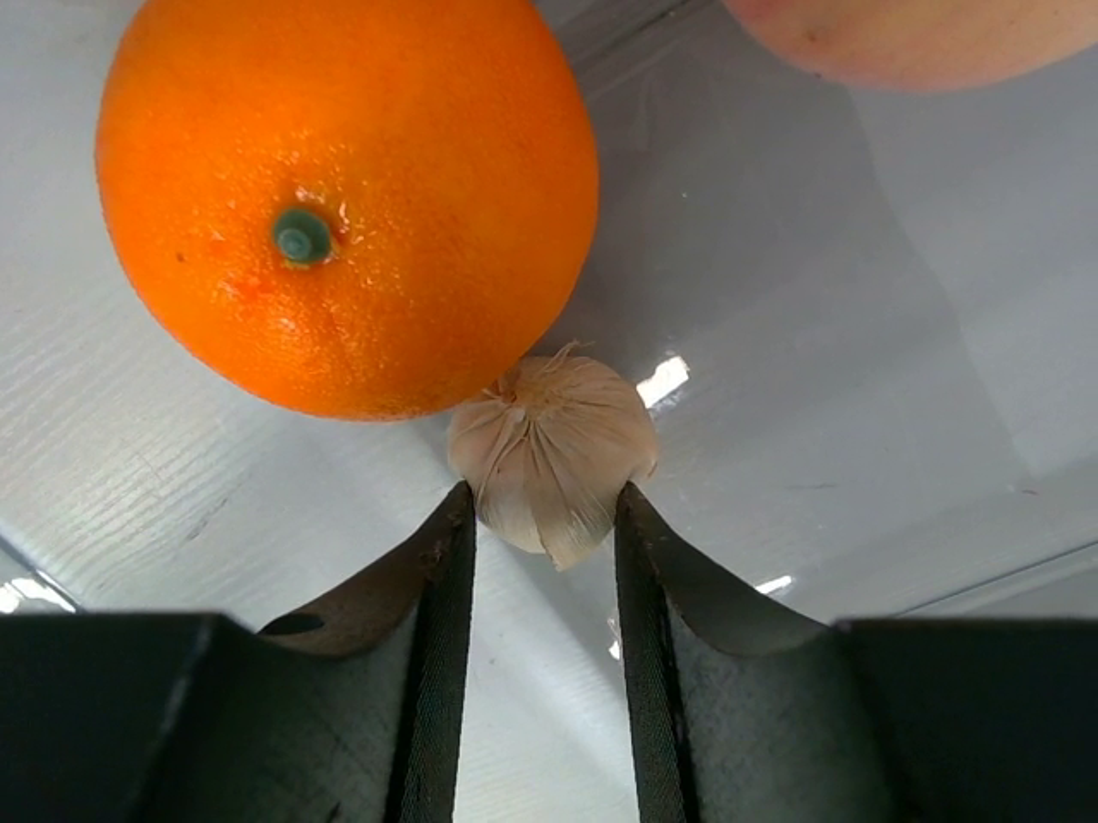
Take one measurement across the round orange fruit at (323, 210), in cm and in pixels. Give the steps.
Actual size ≈ 6.9 cm
Edge pixels: (103, 210), (596, 210)
Apparent size = 596 − 103 = 493 px
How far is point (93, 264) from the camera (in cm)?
16.1
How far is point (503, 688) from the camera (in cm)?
23.0
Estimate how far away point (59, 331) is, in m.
0.170
